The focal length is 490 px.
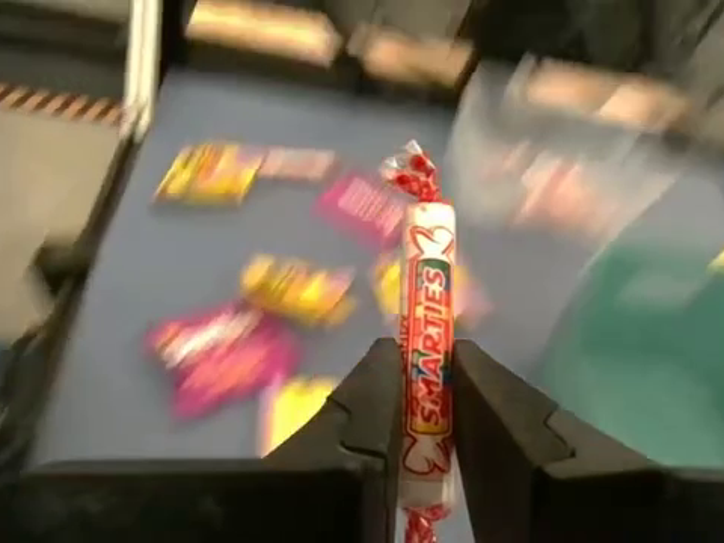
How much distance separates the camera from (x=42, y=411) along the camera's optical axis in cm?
28.0

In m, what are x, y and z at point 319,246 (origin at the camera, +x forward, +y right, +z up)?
(0.407, -0.035, 0.020)

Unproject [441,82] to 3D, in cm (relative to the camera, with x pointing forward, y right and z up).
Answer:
(59.2, 9.7, 23.0)

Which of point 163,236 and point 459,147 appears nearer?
point 163,236

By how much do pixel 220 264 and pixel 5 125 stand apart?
1534 mm

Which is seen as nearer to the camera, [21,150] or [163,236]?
[163,236]

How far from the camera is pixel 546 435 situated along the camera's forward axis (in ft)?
0.209

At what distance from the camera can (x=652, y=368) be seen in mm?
384

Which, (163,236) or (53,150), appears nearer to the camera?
(163,236)

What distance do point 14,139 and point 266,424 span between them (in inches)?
62.44

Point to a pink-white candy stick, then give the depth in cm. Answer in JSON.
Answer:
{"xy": [424, 308], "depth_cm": 10.0}

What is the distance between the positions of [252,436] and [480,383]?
0.244 metres

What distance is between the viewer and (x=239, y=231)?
399mm

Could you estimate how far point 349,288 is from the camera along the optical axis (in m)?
0.385

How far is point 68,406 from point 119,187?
190mm

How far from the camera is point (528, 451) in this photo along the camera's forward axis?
61mm

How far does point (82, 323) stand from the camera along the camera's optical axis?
318 millimetres

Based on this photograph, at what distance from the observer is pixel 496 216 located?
47.7 cm
